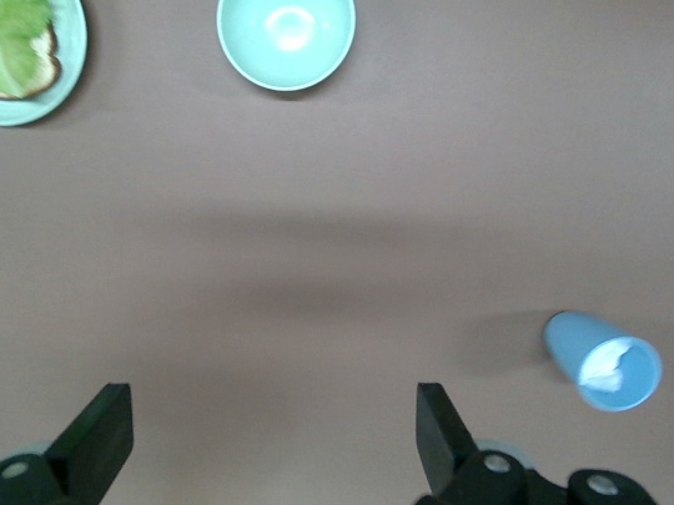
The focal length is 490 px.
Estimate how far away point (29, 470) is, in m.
0.103
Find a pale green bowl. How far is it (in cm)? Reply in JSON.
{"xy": [286, 5], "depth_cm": 50.4}
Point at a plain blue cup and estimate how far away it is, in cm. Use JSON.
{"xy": [614, 368], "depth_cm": 52.5}
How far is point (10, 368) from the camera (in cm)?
59.7
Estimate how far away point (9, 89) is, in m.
0.490
